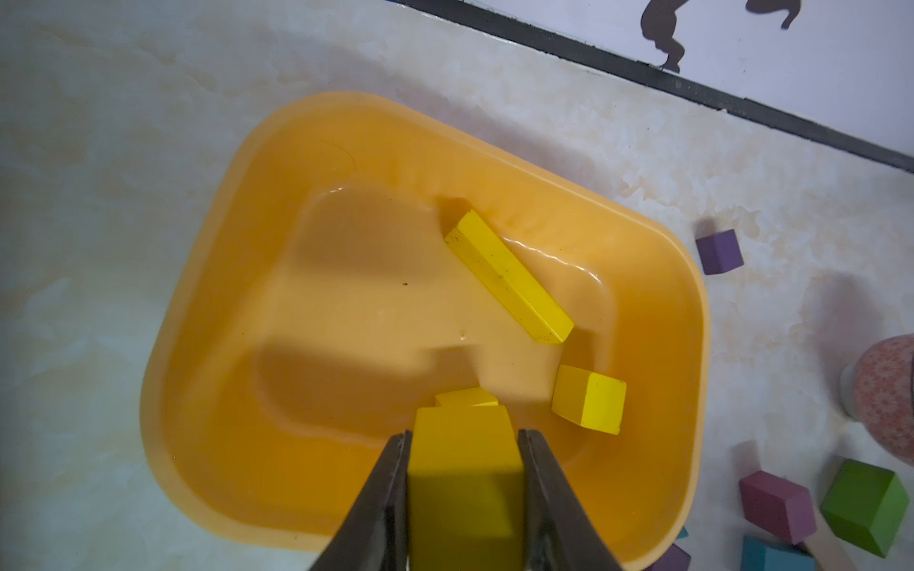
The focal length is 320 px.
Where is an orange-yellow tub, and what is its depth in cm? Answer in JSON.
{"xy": [331, 318], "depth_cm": 17.7}
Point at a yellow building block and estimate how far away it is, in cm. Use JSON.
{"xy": [474, 242], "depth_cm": 17.9}
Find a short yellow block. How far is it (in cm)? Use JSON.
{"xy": [588, 395], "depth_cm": 18.8}
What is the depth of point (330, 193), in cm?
18.1
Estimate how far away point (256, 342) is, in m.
0.162
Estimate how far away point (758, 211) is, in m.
0.311
